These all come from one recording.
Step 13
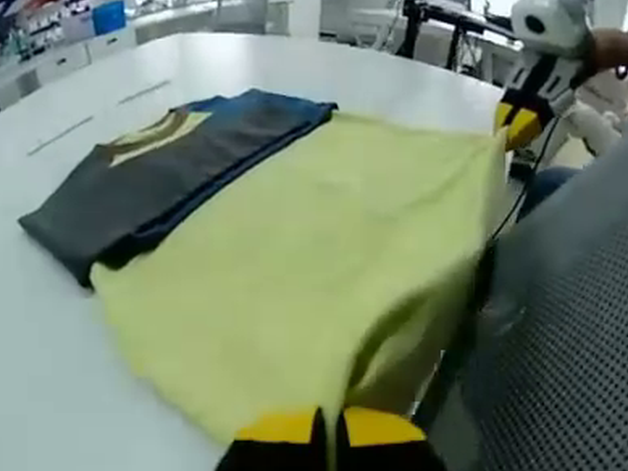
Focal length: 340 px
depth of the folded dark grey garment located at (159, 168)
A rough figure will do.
29 centimeters.

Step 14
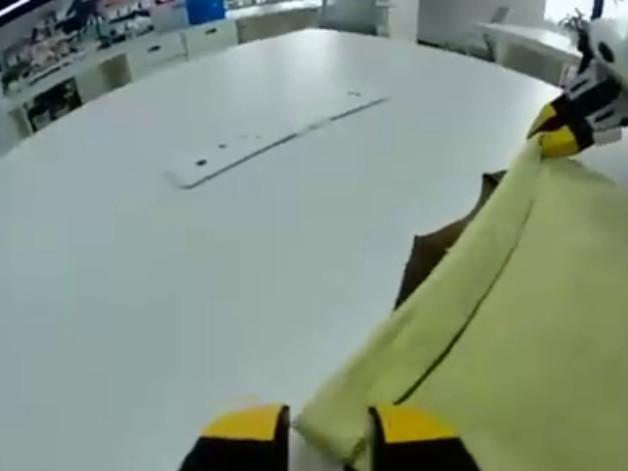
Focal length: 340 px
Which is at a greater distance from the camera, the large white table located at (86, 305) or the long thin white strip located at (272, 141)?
The long thin white strip.

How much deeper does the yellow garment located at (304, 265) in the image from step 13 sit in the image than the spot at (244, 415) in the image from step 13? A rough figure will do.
6 centimeters.

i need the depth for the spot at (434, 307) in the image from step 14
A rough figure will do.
16 centimeters.

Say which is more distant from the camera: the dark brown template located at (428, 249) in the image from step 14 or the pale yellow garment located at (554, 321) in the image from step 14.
The dark brown template.

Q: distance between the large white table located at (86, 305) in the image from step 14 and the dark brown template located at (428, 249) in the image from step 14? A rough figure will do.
24 centimeters.

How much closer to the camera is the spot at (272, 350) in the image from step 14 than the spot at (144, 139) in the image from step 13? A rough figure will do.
17 centimeters.

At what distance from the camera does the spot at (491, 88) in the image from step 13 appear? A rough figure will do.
61 centimeters.

